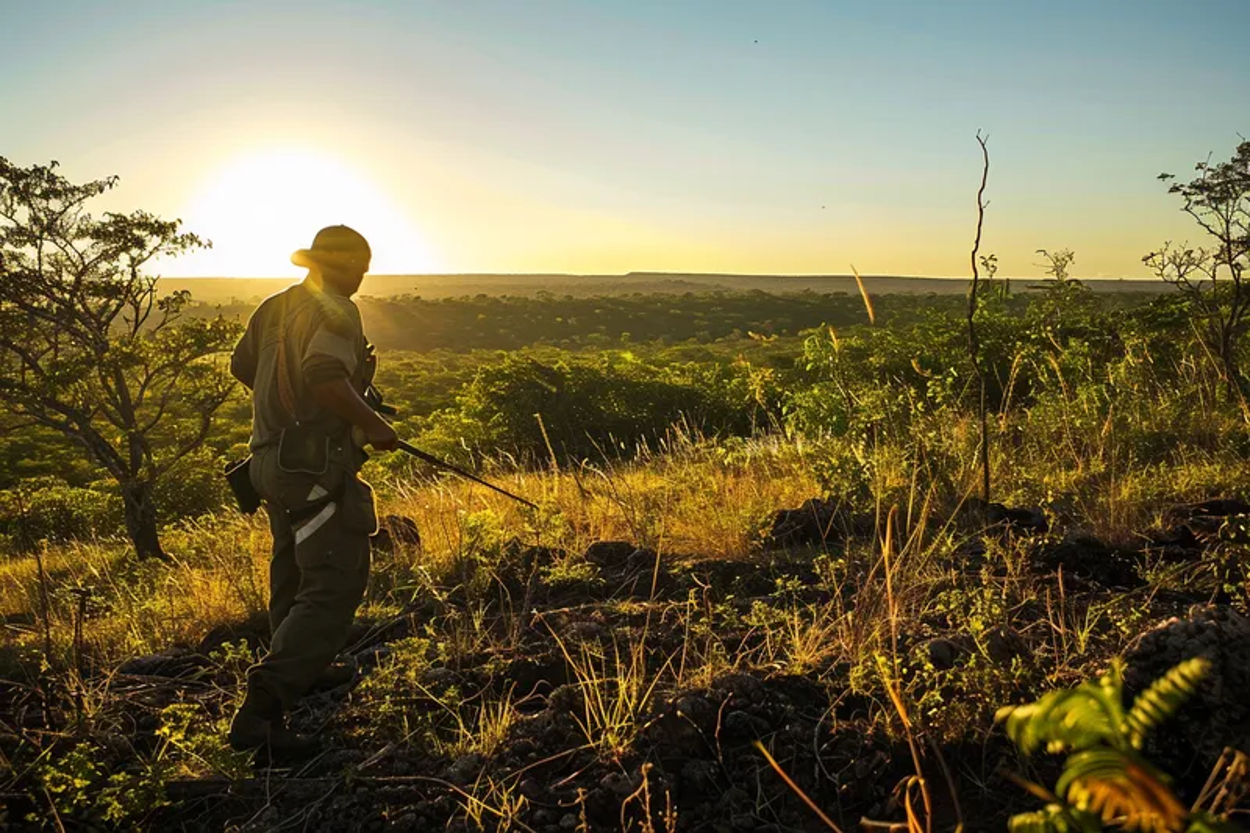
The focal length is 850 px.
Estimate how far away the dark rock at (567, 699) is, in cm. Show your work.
Endpoints: (547, 699), (583, 699)
Physical span ≈ 12.3 cm
Apparent span = 583 - 547 = 36 px
Depth = focal length * physical span / apparent span = 850 * 12.3 / 36 = 290.4 cm
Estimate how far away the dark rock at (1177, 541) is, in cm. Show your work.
Endpoints: (1150, 552), (1197, 535)
Physical span ≈ 23.3 cm
Apparent span = sqrt((1197 - 1150)^2 + (552 - 535)^2) = 50 px
Depth = focal length * physical span / apparent span = 850 * 23.3 / 50 = 396.1 cm
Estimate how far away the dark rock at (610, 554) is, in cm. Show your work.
Endpoints: (585, 552), (636, 552)
Physical span ≈ 28.9 cm
Apparent span = 636 - 585 = 51 px
Depth = focal length * physical span / apparent span = 850 * 28.9 / 51 = 481.7 cm
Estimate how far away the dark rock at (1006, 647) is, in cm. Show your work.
Endpoints: (985, 645), (1026, 645)
Physical span ≈ 13.7 cm
Apparent span = 1026 - 985 = 41 px
Depth = focal length * physical span / apparent span = 850 * 13.7 / 41 = 284.0 cm
